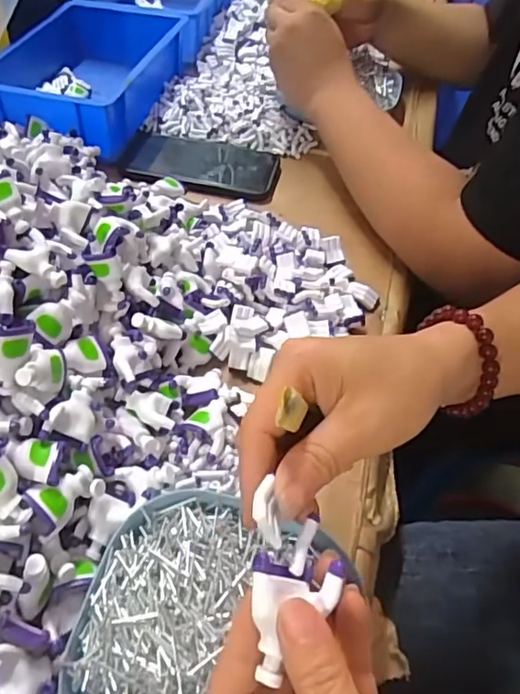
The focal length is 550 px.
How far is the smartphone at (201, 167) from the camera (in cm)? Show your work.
Edge pixels: (126, 151), (278, 180)
Real size across the line of sight ≈ 16.2 cm
Size in the image = √((278 - 126)² + (180 - 151)²) = 155 px
Depth = focal length × real size / size in the image = 550 × 16.2 / 155 = 57.5 cm
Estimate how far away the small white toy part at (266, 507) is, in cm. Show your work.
Edge pixels: (266, 474), (276, 551)
Real size across the line of sight ≈ 3.0 cm
Size in the image = √((276 - 266)² + (551 - 474)²) = 78 px
Depth = focal length × real size / size in the image = 550 × 3.0 / 78 = 21.2 cm
